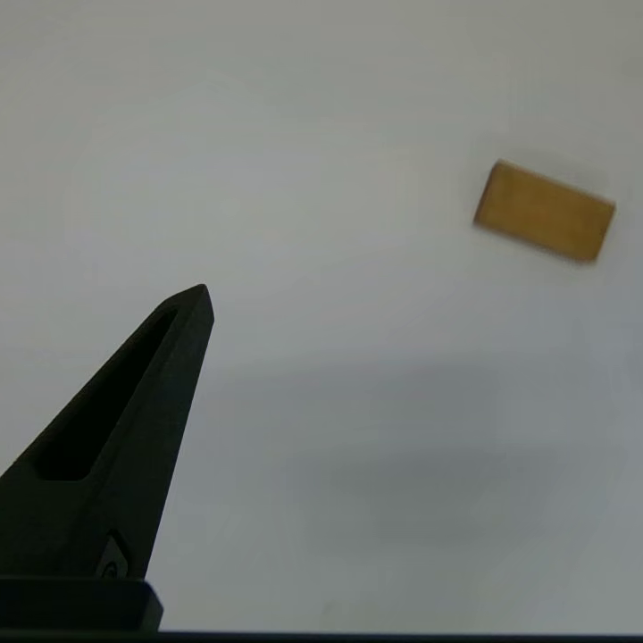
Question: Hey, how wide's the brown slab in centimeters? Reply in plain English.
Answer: Around 3.6 centimetres across.

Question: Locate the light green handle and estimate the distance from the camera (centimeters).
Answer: There isn't a light green handle in this view.

